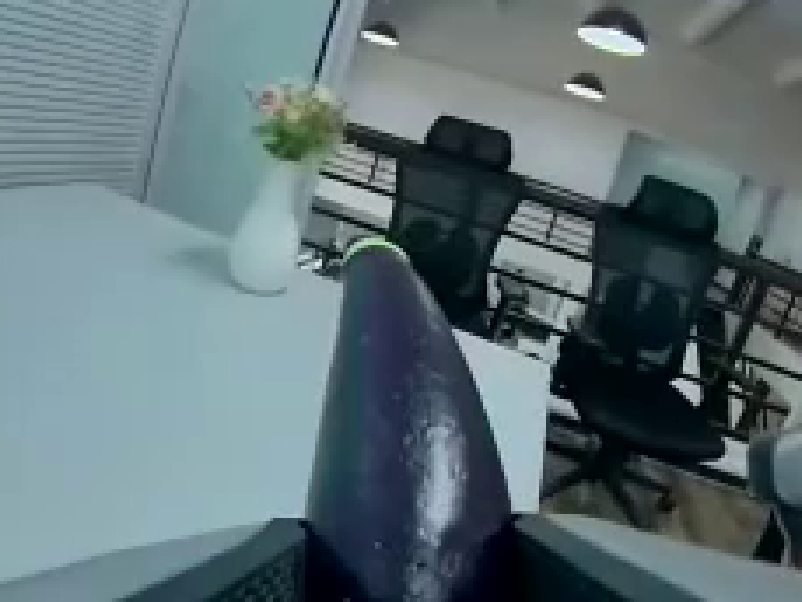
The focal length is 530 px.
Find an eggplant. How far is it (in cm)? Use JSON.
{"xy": [408, 558], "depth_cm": 9.7}
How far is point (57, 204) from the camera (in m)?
0.86
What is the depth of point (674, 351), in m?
1.91
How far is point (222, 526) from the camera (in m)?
0.34
